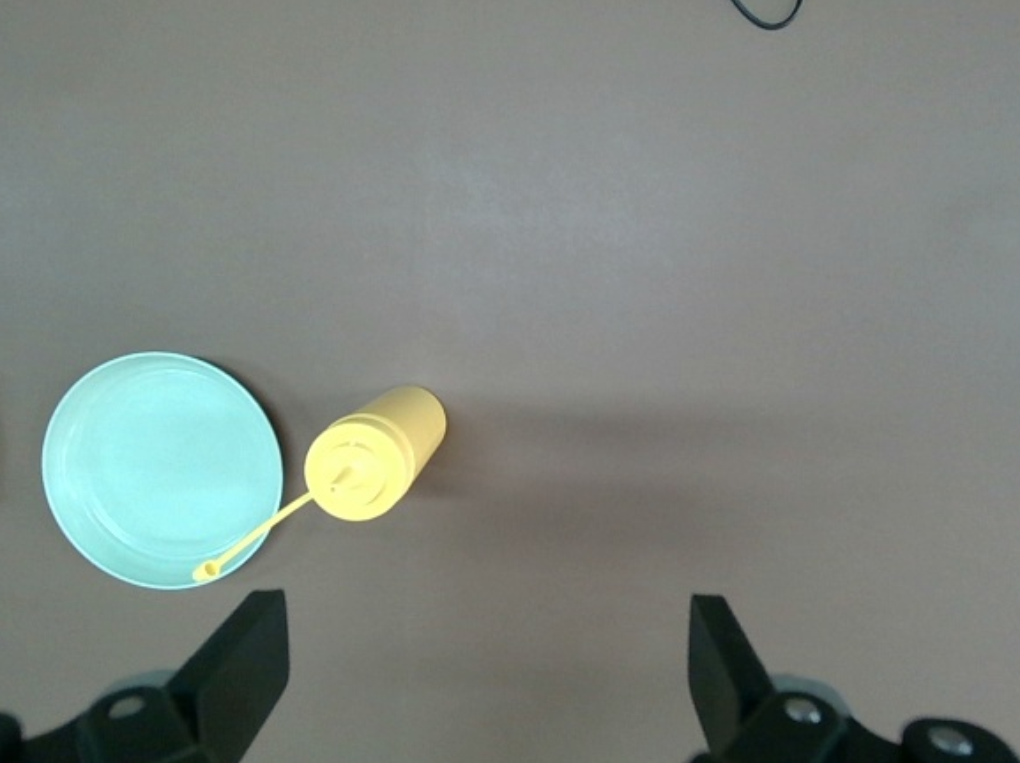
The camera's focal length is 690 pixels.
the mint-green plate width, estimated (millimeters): 194
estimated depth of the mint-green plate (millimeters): 574
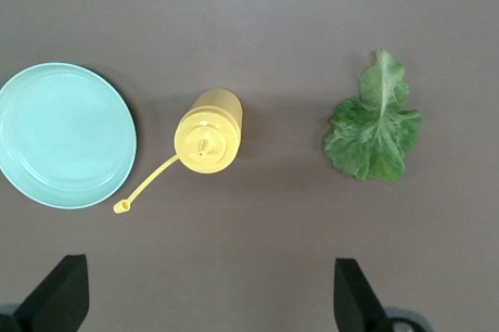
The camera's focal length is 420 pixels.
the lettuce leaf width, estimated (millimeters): 105
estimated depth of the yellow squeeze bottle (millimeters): 387
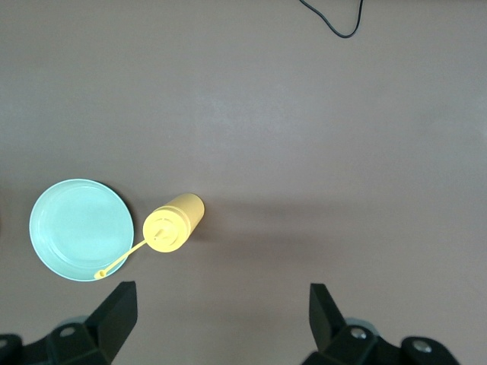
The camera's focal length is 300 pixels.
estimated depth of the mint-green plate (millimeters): 571
